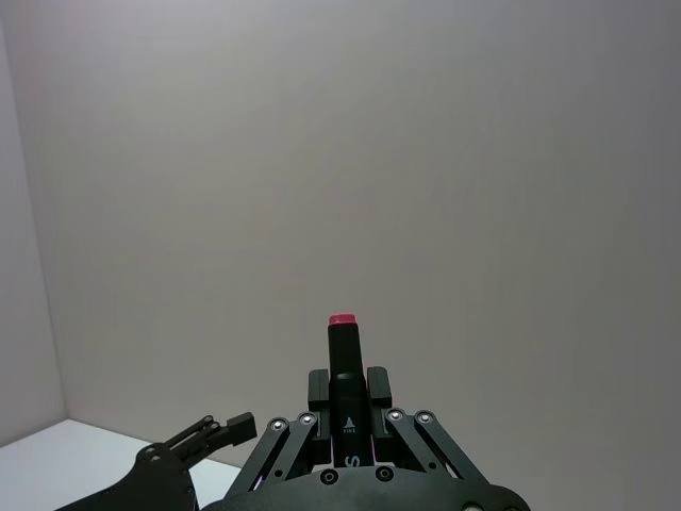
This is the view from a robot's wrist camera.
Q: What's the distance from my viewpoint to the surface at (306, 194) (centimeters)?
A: Looks like 44.9cm.
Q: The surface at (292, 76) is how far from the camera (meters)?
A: The camera is 0.433m from the surface at (292, 76).
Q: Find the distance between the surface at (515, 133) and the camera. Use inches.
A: Estimated at 13.3in.
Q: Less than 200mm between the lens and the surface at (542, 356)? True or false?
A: false
